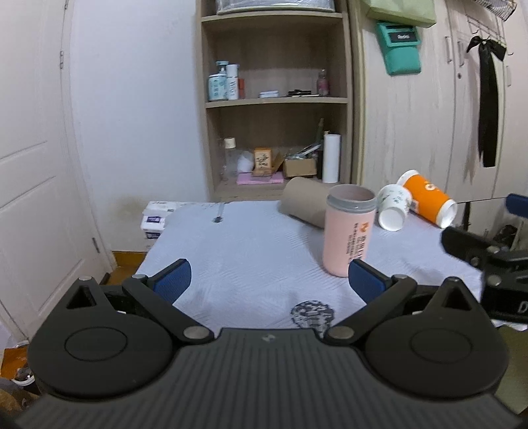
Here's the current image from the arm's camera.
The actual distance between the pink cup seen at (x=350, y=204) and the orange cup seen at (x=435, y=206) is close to 28 centimetres.
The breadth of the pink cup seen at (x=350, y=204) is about 6 centimetres.
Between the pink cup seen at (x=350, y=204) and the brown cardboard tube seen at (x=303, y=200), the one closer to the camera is the pink cup.
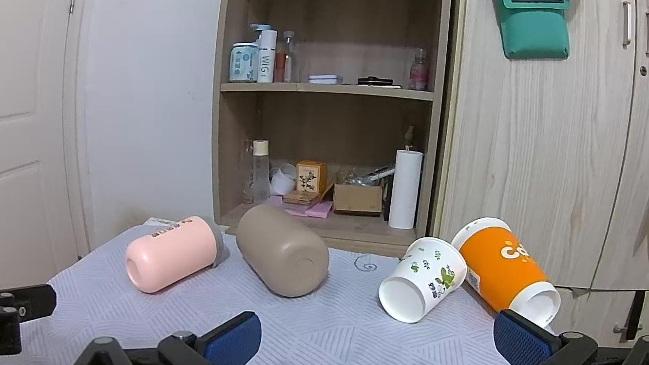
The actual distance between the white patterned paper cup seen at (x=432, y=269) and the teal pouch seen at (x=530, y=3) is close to 51 centimetres.
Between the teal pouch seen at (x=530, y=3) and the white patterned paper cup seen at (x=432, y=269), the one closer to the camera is the white patterned paper cup.
